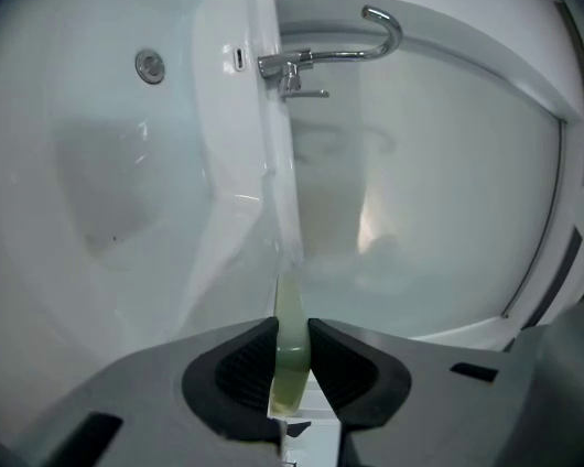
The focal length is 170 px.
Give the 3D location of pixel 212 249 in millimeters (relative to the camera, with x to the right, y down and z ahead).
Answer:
(-98, 19, 193)

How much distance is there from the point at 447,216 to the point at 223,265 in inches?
31.16

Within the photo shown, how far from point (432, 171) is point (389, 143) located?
19.5 cm

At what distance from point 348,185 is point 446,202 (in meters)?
0.41

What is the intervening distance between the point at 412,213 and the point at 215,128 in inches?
25.98

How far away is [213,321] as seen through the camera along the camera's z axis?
151mm

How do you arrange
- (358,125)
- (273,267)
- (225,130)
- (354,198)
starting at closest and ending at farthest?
(225,130) < (273,267) < (358,125) < (354,198)

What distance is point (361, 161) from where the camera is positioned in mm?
490

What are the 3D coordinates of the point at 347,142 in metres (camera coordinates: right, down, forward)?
(0.173, -0.286, 0.472)

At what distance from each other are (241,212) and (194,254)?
0.450ft

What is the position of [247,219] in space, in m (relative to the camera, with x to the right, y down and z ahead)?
(-0.076, -0.024, 0.280)

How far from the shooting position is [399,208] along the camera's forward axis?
1.770 feet

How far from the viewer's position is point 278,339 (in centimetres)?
9.6

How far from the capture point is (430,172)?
0.47 meters

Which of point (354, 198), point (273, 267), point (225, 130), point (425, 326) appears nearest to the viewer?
point (225, 130)

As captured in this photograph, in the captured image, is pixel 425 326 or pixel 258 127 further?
pixel 425 326

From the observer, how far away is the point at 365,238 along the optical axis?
1.971 feet

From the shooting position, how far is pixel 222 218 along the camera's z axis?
0.27m

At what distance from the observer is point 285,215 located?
0.44 m

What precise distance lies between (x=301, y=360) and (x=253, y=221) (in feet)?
0.75

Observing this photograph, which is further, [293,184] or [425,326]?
[425,326]

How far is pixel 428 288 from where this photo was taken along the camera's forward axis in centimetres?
67.5

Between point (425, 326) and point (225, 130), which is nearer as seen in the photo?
point (225, 130)
